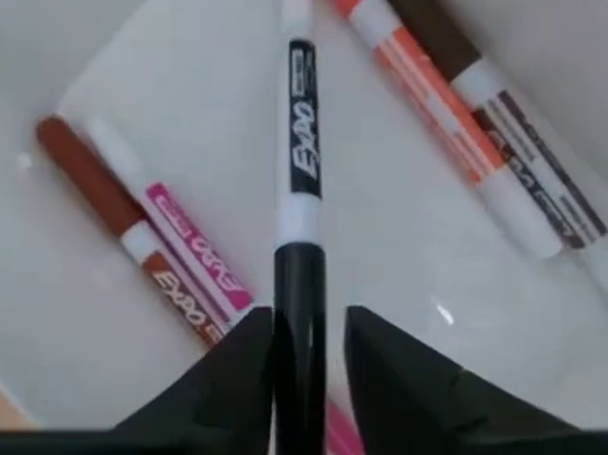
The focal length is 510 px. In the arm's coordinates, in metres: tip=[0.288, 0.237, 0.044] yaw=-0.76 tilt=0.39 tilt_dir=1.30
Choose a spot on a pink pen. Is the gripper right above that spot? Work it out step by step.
Pink pen: at (185, 249)
Spot straight below the gripper: (313, 333)
Offset right in the picture ≈ -0.043 m
Offset up in the picture ≈ 0.017 m
Picture right, in the arm's axes = (cos(yaw), sin(yaw)) = (cos(-0.76), sin(-0.76)) = (0.725, -0.689)
Picture up, in the arm's axes = (-sin(yaw), cos(yaw)) = (0.689, 0.725)
Move = offset right * picture right + offset up * picture up = -0.043 * (0.725, -0.689) + 0.017 * (0.689, 0.725) = (-0.019, 0.042) m
Goal = tip + move = (0.288, 0.237) + (-0.019, 0.042) = (0.269, 0.279) m
Length of the move = sqrt((-0.019)^2 + 0.042^2) = 0.046 m
Lined up (within 0.02 m)? 0.046 >= 0.02, so no
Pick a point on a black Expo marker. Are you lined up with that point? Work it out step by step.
Black Expo marker: at (300, 257)
Spot straight below the gripper: (313, 333)
Offset right in the picture ≈ 0.000 m
Offset up in the picture ≈ 0.016 m
Picture right, in the arm's axes = (cos(yaw), sin(yaw)) = (cos(-0.76), sin(-0.76)) = (0.725, -0.689)
Picture up, in the arm's axes = (-sin(yaw), cos(yaw)) = (0.689, 0.725)
Move = offset right * picture right + offset up * picture up = 0.000 * (0.725, -0.689) + 0.016 * (0.689, 0.725) = (0.011, 0.012) m
Goal = tip + move = (0.288, 0.237) + (0.011, 0.012) = (0.299, 0.249) m
Length of the move = sqrt(0.011^2 + 0.012^2) = 0.016 m
Lined up (within 0.02 m)? 0.016 < 0.02, so yes
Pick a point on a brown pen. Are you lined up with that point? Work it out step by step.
Brown pen: at (513, 116)
Spot straight below the gripper: (313, 333)
Offset right in the picture ≈ 0.053 m
Offset up in the picture ≈ 0.055 m
Picture right, in the arm's axes = (cos(yaw), sin(yaw)) = (cos(-0.76), sin(-0.76)) = (0.725, -0.689)
Picture up, in the arm's axes = (-sin(yaw), cos(yaw)) = (0.689, 0.725)
Move = offset right * picture right + offset up * picture up = 0.053 * (0.725, -0.689) + 0.055 * (0.689, 0.725) = (0.076, 0.003) m
Goal = tip + move = (0.288, 0.237) + (0.076, 0.003) = (0.364, 0.240) m
Length of the move = sqrt(0.076^2 + 0.003^2) = 0.076 m
Lined up (within 0.02 m)? 0.076 >= 0.02, so no
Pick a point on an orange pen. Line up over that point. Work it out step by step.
Orange pen: at (427, 100)
Spot straight below the gripper: (313, 333)
Offset right in the picture ≈ 0.029 m
Offset up in the picture ≈ 0.059 m
Picture right, in the arm's axes = (cos(yaw), sin(yaw)) = (cos(-0.76), sin(-0.76)) = (0.725, -0.689)
Picture up, in the arm's axes = (-sin(yaw), cos(yaw)) = (0.689, 0.725)
Move = offset right * picture right + offset up * picture up = 0.029 * (0.725, -0.689) + 0.059 * (0.689, 0.725) = (0.062, 0.023) m
Goal = tip + move = (0.288, 0.237) + (0.062, 0.023) = (0.350, 0.260) m
Length of the move = sqrt(0.062^2 + 0.023^2) = 0.066 m
Lined up already (within 0.02 m)? 0.066 >= 0.02, so no
